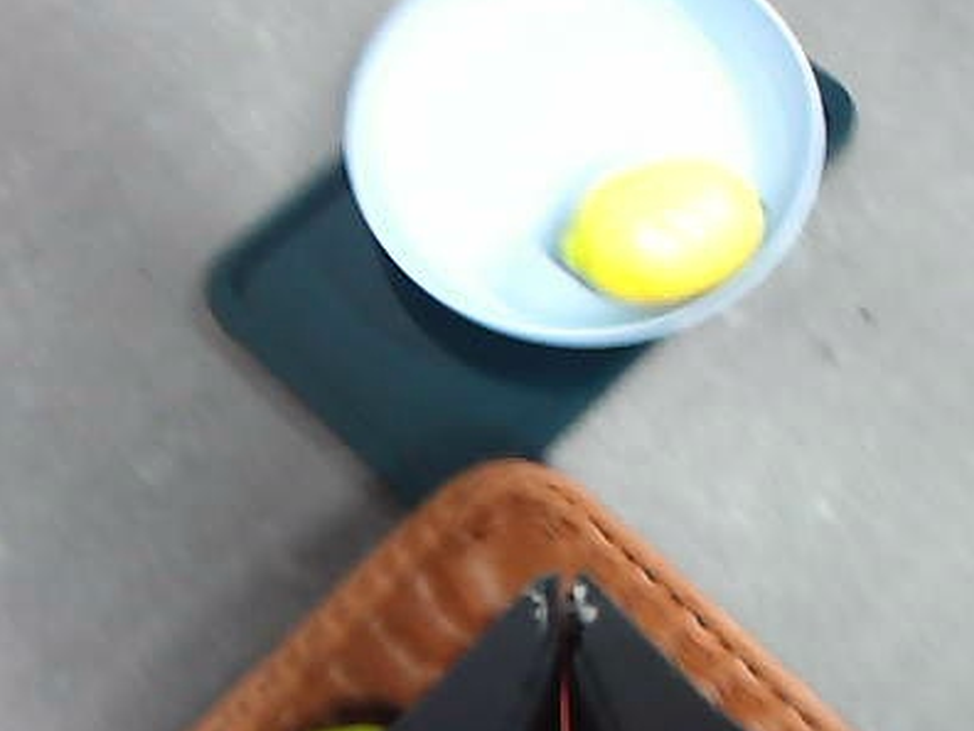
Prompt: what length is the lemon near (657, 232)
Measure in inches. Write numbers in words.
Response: three inches

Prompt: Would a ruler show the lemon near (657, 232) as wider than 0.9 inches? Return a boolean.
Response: true

